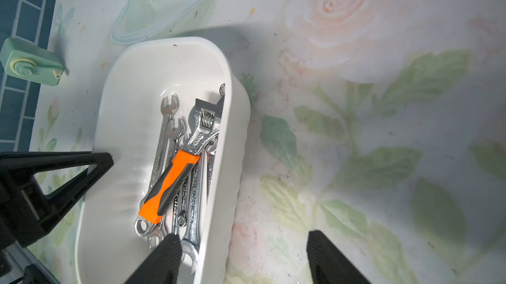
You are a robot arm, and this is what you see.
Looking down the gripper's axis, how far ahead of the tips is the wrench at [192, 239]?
About 76 mm
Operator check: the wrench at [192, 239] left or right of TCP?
Left
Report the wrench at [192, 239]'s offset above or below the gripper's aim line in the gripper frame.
Down 110 mm
